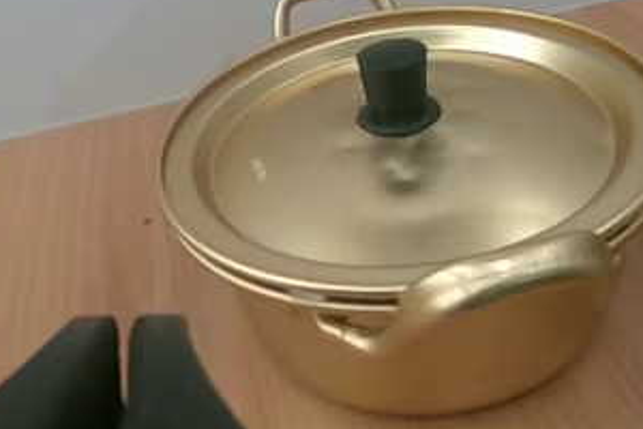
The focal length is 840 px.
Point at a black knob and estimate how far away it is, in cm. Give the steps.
Location: (393, 65)
Edge pixels: (399, 39), (399, 136)
Span in the image = 136 − 39 = 97 px
True span ≈ 3.1 cm
Distance = focal length × true span / span in the image = 840 × 3.1 / 97 = 26.8 cm
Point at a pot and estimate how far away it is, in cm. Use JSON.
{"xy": [416, 189], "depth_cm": 25.1}
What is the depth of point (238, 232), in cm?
26.1
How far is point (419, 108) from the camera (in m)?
0.272
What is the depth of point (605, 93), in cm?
27.8
